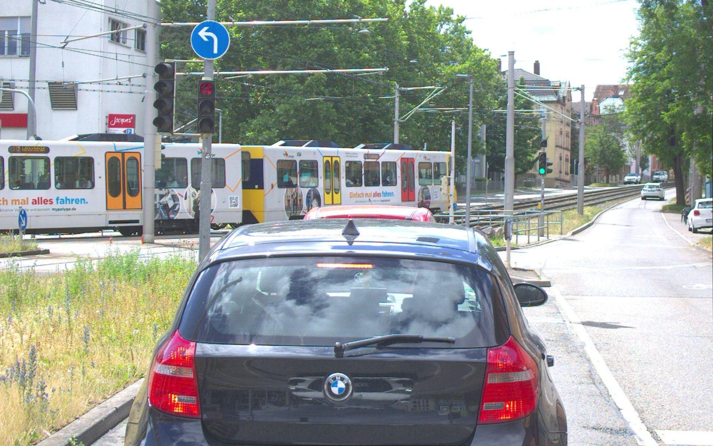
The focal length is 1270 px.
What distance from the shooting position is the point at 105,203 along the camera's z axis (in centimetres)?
4487

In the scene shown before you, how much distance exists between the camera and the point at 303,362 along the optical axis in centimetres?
444

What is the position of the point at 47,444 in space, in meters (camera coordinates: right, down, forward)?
(-1.74, 1.28, 7.24)

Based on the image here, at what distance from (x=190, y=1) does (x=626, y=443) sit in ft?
225

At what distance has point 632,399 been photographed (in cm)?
1003

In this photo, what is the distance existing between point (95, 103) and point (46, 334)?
5779cm

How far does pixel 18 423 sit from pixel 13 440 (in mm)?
393

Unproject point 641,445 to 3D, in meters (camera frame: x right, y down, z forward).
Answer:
(1.83, 1.44, 8.13)

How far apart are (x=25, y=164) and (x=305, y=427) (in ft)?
132

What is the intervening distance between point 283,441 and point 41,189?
133 ft

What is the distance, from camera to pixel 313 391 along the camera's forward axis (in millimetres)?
4374

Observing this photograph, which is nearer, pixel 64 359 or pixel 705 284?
pixel 64 359

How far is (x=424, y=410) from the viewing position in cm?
441

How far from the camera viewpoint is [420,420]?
14.2 feet

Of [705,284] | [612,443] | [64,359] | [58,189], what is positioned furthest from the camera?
[58,189]

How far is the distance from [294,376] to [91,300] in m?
10.8

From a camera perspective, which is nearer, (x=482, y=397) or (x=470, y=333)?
(x=482, y=397)

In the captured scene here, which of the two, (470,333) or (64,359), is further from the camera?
(64,359)

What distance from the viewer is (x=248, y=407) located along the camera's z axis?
4.41 metres

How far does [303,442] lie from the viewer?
4324 mm

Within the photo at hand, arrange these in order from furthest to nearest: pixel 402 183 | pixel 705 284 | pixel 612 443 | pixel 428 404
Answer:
pixel 402 183 > pixel 705 284 > pixel 612 443 > pixel 428 404

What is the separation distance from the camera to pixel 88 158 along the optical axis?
1850 inches

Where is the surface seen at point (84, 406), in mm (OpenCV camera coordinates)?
(-1751, 1212, 8249)
